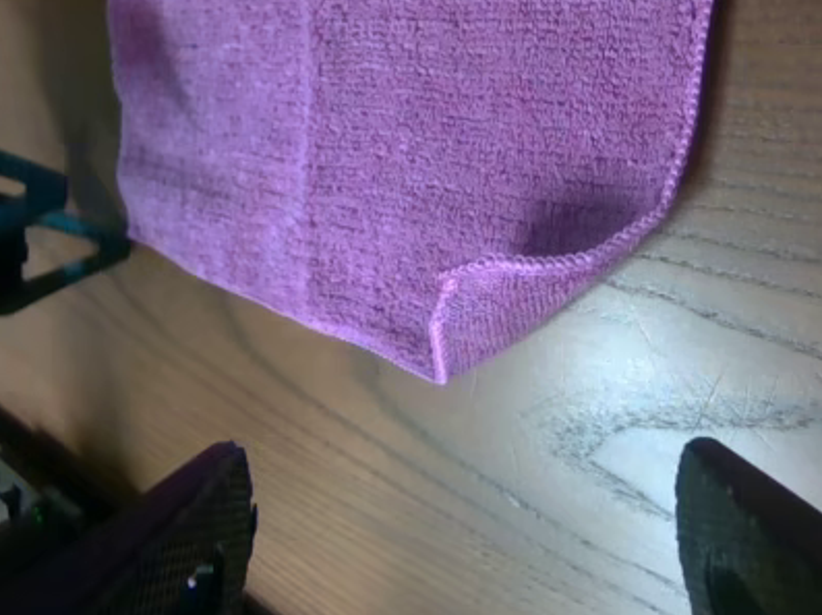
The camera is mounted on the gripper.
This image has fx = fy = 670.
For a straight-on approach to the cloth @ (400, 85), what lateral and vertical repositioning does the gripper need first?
2.0 cm to the left and 2.5 cm up.
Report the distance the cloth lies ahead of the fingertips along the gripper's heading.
About 16.5 cm.
